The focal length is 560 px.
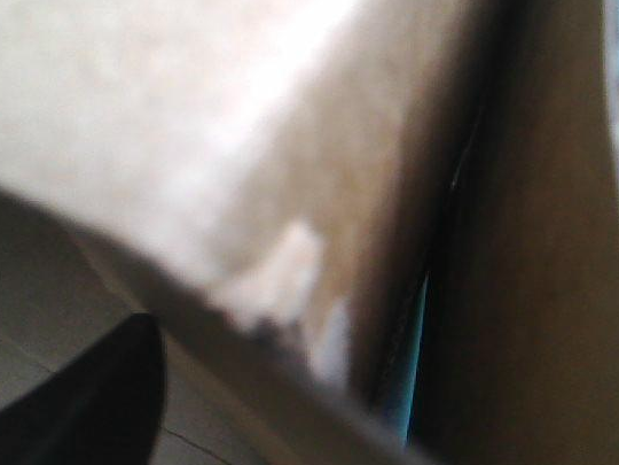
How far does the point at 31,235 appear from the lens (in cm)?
24.3

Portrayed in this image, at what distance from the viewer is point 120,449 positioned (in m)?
0.10

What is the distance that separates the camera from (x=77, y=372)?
0.09 meters

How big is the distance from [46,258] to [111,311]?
0.04 m

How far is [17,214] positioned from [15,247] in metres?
0.02

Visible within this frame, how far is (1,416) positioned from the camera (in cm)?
8.1

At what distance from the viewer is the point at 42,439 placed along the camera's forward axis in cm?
7.5

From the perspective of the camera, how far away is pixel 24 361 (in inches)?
8.66

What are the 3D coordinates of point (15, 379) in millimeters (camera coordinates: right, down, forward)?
(-110, 55, 217)

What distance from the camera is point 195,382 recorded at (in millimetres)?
213

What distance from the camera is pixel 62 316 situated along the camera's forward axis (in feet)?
0.74

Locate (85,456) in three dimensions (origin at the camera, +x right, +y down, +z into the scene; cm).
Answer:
(-3.3, 3.3, 8.5)

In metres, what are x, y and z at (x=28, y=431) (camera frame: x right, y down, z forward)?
(-0.037, 0.026, 0.077)

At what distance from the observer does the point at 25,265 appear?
237 mm
